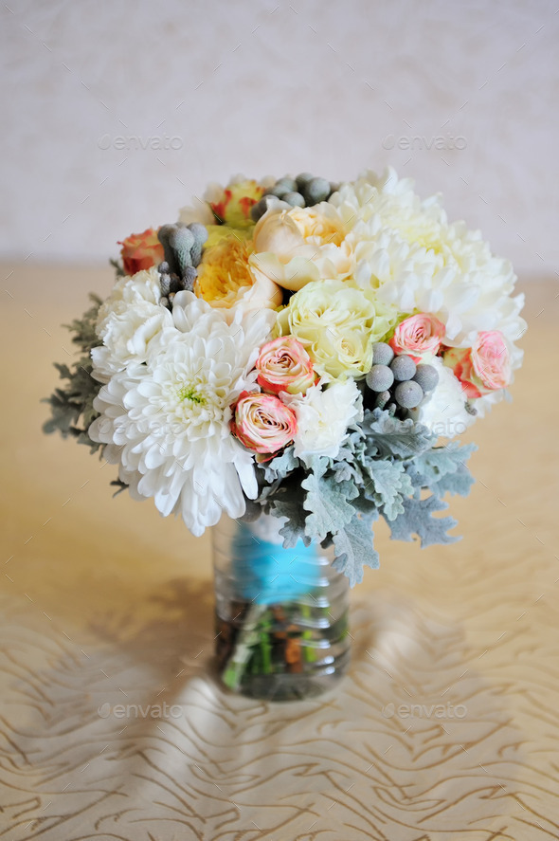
The estimated depth of the white chrysanthemum seen at (185, 415) from the camera is 0.666 m.
The estimated depth of the yellow rose seen at (336, 326) from the camera is 0.668 m.
The estimated depth of the glass vase seen at (277, 612) from the camera is 0.778 m.
The estimated depth of the bridal bouquet seen at (296, 359) from the camera is 0.662 m.
The estimated depth of the blue ribbon seen at (272, 568) from the camera is 0.772 m.
The estimated depth of point (397, 712) from the camera is 0.778 m.
